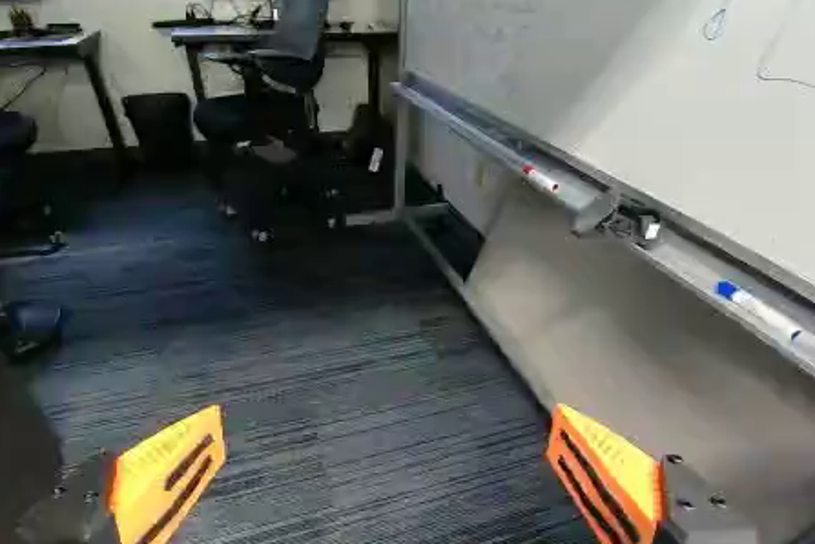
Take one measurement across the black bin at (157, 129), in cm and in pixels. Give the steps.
Real size ≈ 43.6 cm
Endpoints: (157, 94), (157, 168)
Size in the image = 168 - 94 = 74 px
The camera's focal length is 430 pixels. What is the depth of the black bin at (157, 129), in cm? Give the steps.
Depth = focal length × real size / size in the image = 430 × 43.6 / 74 = 253.4 cm
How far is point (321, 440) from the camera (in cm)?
121.1
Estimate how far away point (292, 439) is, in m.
1.213
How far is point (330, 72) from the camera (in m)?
2.943
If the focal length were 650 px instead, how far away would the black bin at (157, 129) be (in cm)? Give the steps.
Depth = focal length × real size / size in the image = 650 × 43.6 / 74 = 383.0 cm
